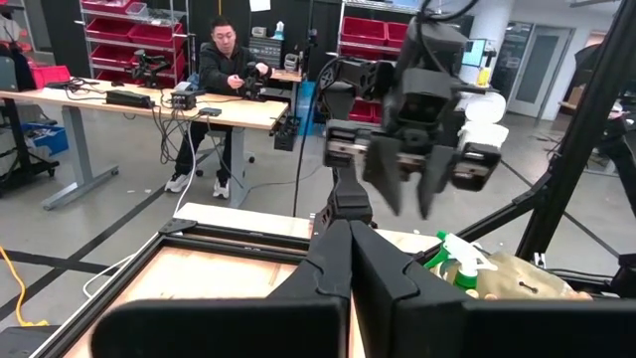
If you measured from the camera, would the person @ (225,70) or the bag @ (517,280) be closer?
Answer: the bag
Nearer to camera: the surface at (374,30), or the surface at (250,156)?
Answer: the surface at (250,156)
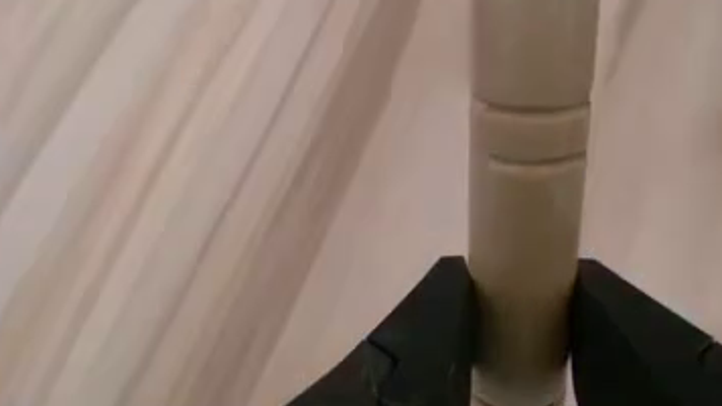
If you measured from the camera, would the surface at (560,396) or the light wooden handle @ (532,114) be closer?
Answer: the light wooden handle @ (532,114)
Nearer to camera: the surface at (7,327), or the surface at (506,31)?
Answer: the surface at (506,31)
